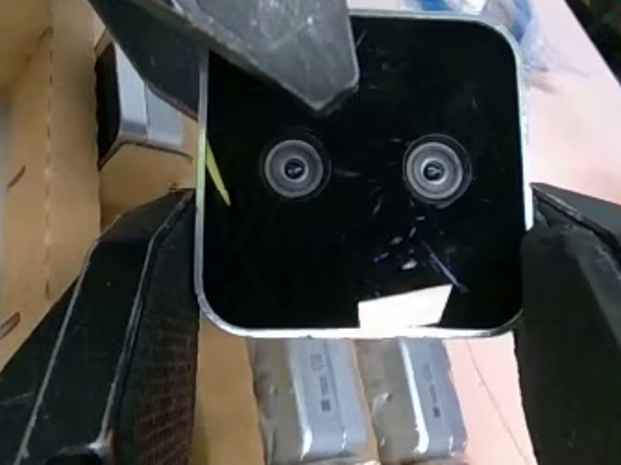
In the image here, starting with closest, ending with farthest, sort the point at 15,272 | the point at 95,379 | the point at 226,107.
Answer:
the point at 95,379 < the point at 226,107 < the point at 15,272

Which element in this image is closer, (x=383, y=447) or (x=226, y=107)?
(x=226, y=107)

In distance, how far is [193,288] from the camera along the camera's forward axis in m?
0.094

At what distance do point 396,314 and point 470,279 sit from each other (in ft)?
0.035

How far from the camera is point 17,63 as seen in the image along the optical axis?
0.228 meters

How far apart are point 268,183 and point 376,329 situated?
0.023m

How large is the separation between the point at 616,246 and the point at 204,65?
0.053 m

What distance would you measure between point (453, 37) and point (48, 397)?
6.6cm

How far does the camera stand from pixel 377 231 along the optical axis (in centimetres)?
9.6

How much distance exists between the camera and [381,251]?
0.096m

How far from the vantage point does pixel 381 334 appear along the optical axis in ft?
0.314

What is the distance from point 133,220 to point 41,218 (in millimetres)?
114

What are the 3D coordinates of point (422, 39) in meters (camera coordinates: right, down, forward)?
(0.015, -0.025, 0.095)

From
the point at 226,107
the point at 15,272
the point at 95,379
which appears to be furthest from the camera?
the point at 15,272

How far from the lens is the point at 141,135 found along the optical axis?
0.199m

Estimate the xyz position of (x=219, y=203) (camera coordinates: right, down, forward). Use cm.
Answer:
(-1.2, -0.4, 9.4)

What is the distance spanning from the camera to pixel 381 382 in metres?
0.253

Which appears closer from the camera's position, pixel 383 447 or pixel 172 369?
pixel 172 369

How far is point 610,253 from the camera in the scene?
79mm

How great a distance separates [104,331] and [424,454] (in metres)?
0.194

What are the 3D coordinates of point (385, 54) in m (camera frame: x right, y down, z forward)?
(0.010, -0.023, 0.094)

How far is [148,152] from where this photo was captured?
0.667 feet
